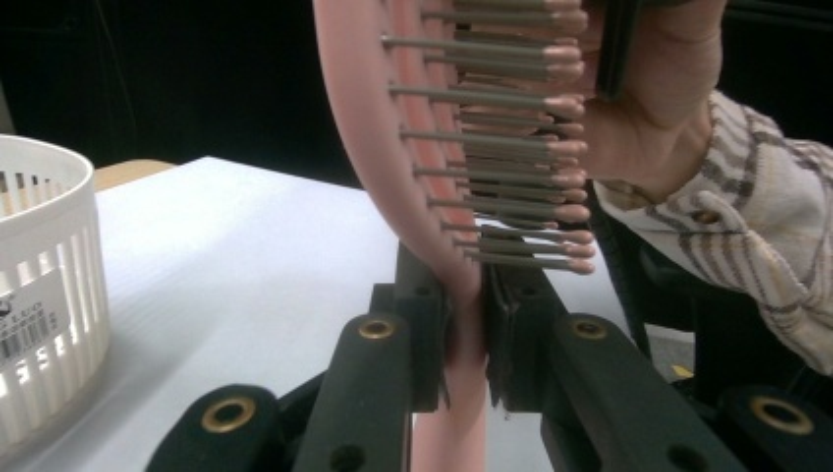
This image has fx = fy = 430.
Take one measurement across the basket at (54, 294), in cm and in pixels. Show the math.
Physical size ≈ 13.0 cm
Edges: (55, 146), (55, 413)
Size in the image = 413 − 146 = 267 px
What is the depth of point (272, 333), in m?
0.263
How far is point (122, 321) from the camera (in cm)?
25.1
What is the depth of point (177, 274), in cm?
30.2
